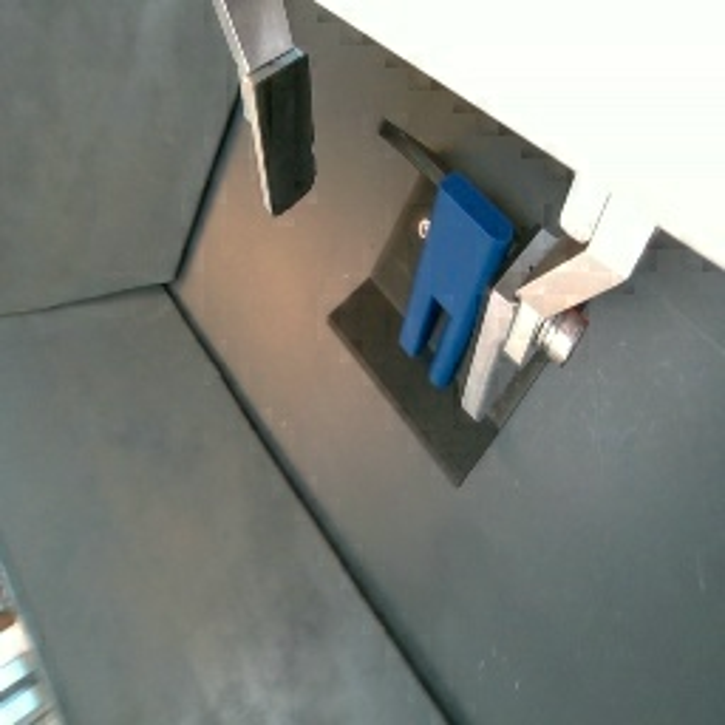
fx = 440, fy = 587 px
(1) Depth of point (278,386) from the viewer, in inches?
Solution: approximately 14.9 inches
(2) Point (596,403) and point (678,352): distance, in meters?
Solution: approximately 0.045 meters
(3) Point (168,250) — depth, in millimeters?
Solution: approximately 417 millimeters
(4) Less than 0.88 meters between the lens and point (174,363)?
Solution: yes
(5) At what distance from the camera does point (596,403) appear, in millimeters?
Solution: approximately 255 millimeters
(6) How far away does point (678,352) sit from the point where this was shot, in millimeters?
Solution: approximately 233 millimeters
